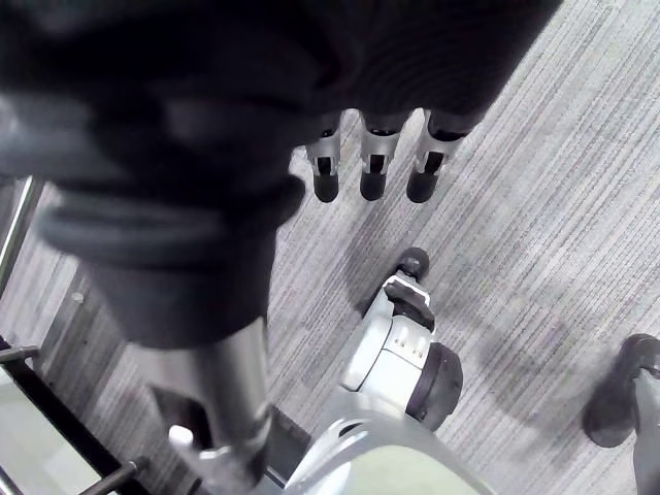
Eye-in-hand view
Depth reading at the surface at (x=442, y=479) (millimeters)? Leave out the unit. 169
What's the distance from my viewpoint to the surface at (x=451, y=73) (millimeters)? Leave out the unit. 71
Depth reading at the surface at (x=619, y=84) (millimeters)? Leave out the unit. 475
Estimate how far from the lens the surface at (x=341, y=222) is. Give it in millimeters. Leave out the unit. 589
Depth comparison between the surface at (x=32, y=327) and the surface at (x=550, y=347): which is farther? surface at (x=32, y=327)
